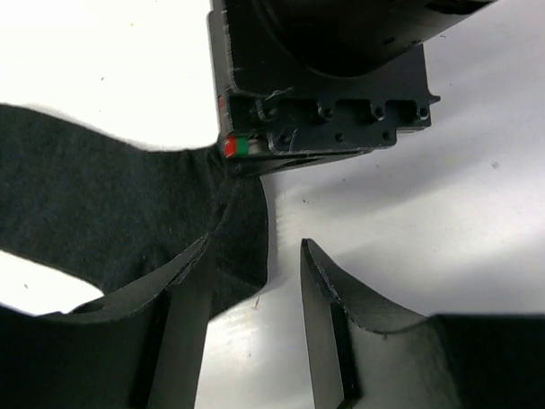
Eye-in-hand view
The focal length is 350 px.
[INFO] the surface at (450, 310) camera depth: 0.18 metres
[INFO] sensor-to-surface at (161, 193) distance: 0.21 metres
[INFO] the surface at (450, 310) → the surface at (335, 139) length: 0.12 metres
[INFO] the surface at (330, 297) depth from viewpoint: 0.09 metres
